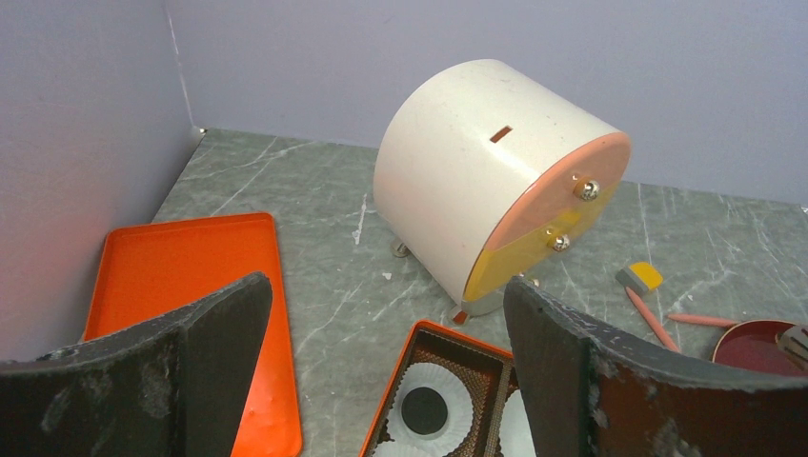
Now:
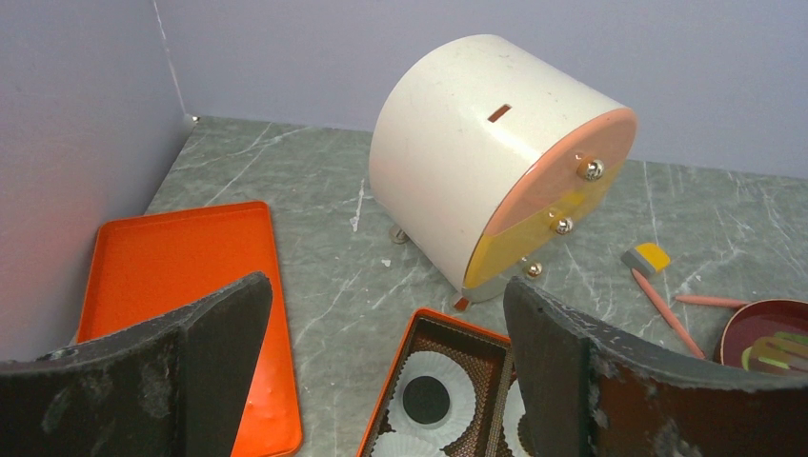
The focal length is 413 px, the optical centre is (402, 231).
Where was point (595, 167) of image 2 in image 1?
[591, 187]
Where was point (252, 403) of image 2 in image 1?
[253, 409]
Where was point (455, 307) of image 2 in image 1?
[454, 320]
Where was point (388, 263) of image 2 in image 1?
[389, 276]
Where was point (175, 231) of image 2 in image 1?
[181, 240]
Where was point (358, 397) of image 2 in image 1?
[358, 407]
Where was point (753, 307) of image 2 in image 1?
[743, 326]
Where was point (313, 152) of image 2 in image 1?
[317, 166]
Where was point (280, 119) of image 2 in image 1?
[286, 133]
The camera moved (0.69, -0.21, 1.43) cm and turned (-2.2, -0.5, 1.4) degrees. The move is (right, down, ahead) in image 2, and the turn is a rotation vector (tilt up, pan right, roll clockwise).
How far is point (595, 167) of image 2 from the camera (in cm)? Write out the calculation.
In image 1: (591, 187)
Lens distortion: small
With the camera's turn undone = (591, 187) rotated by (2.2, 0.5, -1.4) degrees = (595, 166)
Parallax in y = 166 - 167 = -1 px, too small to triangulate
Depth by eye ≈ 36.0 cm
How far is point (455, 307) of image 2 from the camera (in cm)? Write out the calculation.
In image 1: (454, 320)
Lens distortion: small
With the camera's turn undone = (454, 320) rotated by (2.2, 0.5, -1.4) degrees = (459, 302)
Parallax in y = 302 - 307 = -5 px, too small to triangulate
Depth by eye ≈ 48.5 cm
